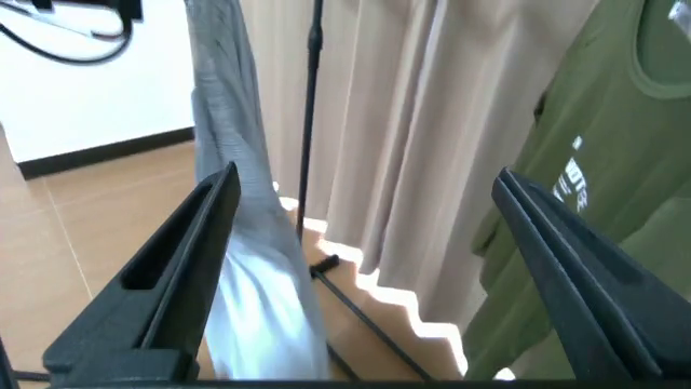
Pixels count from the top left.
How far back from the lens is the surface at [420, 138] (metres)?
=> It's 0.853 metres away.
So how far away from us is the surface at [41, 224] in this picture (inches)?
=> Roughly 50.5 inches.
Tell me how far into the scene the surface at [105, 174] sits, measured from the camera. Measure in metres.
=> I'd estimate 1.561 metres.
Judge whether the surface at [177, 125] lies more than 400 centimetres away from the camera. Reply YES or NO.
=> NO
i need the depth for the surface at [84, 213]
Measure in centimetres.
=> Depth: 135.5 centimetres.
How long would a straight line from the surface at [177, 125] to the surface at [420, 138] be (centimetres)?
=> Around 147.3 centimetres, point to point.
